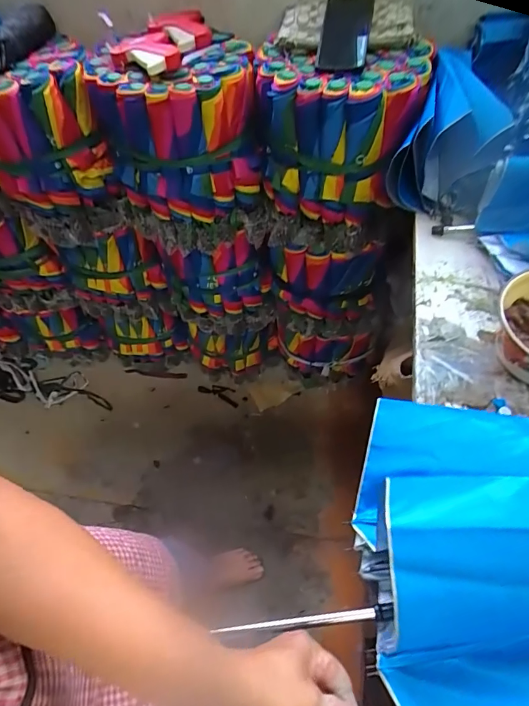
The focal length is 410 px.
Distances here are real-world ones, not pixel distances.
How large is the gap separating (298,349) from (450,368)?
0.70m

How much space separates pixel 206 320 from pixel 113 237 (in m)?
0.30

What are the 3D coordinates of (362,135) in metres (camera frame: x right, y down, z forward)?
(0.150, -0.330, 0.633)

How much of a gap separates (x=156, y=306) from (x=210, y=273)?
0.894 ft

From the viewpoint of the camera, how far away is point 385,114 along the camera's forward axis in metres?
0.61

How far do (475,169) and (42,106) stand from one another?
0.74 m

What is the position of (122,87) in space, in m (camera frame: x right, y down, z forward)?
(-0.222, -0.413, 0.663)

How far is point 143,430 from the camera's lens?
1.33 meters

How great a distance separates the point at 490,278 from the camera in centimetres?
54.9

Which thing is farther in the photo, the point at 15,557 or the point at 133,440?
the point at 133,440

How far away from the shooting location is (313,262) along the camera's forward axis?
2.845ft

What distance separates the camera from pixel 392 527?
267mm

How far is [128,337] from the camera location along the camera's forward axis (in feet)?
4.21

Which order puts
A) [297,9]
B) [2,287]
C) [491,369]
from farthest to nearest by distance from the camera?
[2,287], [297,9], [491,369]

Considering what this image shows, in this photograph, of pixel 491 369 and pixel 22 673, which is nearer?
pixel 22 673

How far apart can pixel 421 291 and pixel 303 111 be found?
323 millimetres

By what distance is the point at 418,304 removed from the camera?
539 mm

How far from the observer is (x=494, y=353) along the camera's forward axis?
48.8 centimetres

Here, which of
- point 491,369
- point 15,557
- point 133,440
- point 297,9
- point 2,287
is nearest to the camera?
point 15,557

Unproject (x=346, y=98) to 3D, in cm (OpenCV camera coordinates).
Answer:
(11.8, -36.5, 60.1)

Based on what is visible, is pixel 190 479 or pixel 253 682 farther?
pixel 190 479

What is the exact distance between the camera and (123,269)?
1.05 meters

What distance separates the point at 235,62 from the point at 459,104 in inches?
13.91
